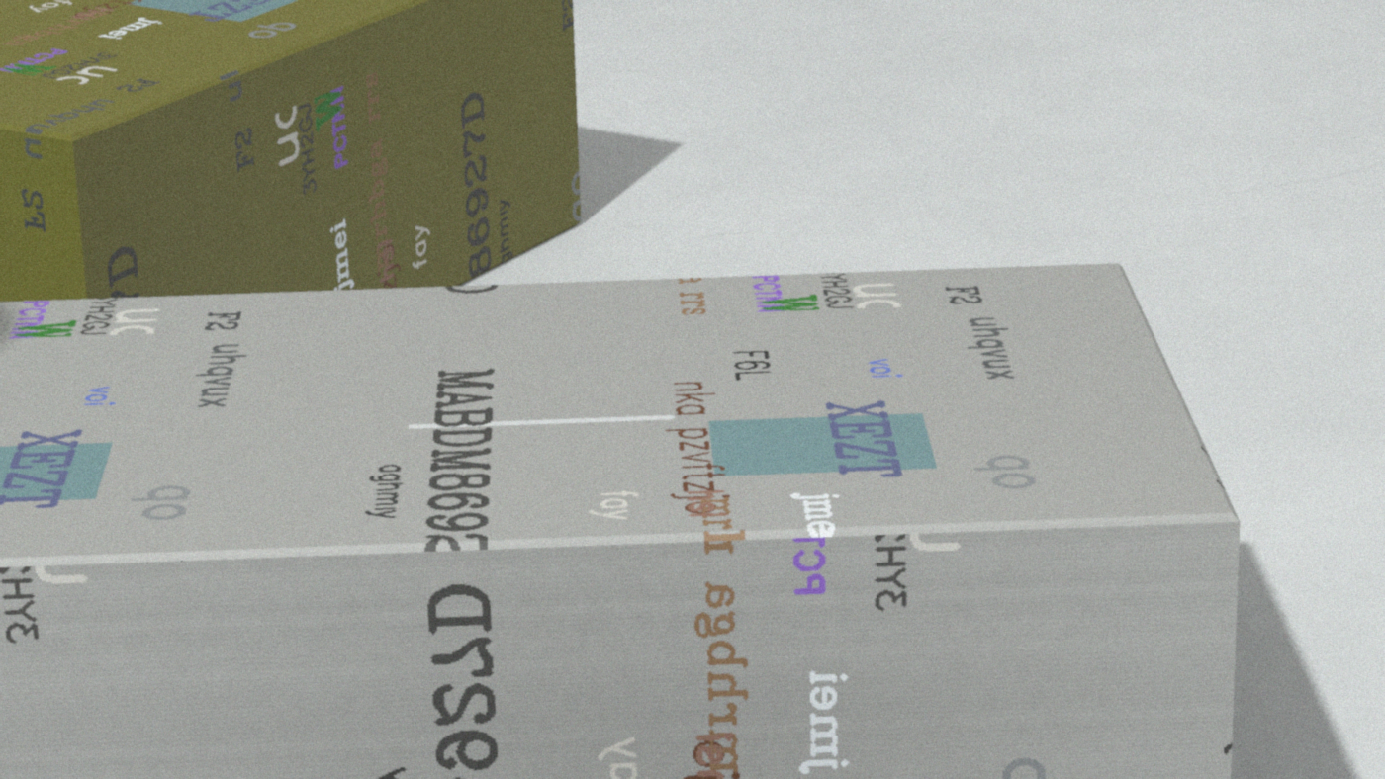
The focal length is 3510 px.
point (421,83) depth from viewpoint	0.648 m
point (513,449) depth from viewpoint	0.424 m
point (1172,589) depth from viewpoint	0.404 m
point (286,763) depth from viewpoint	0.407 m
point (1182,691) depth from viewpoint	0.409 m
